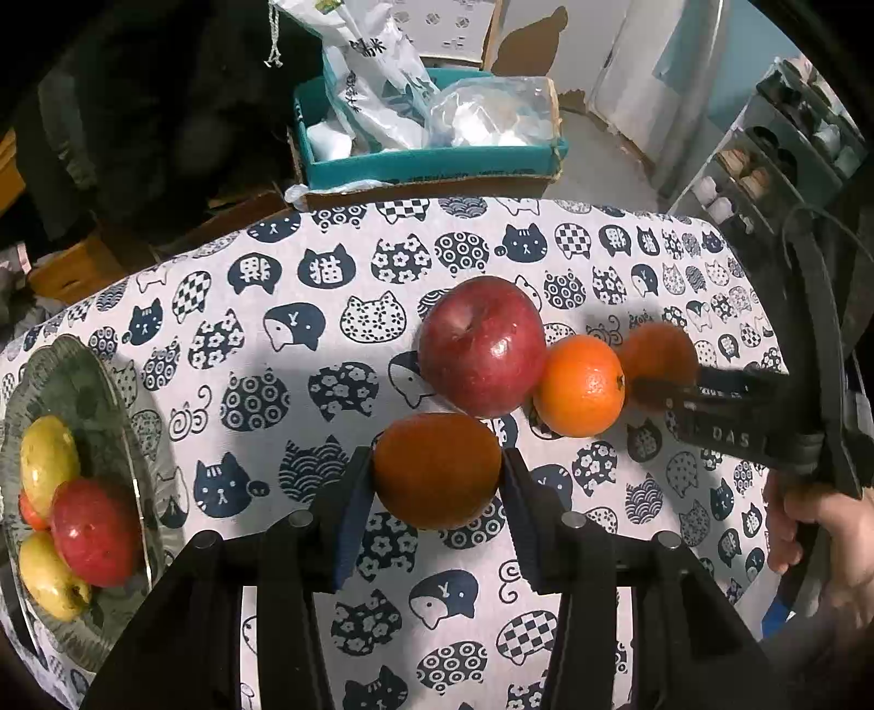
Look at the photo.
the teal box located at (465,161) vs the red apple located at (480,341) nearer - the red apple
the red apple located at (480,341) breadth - 0.065 metres
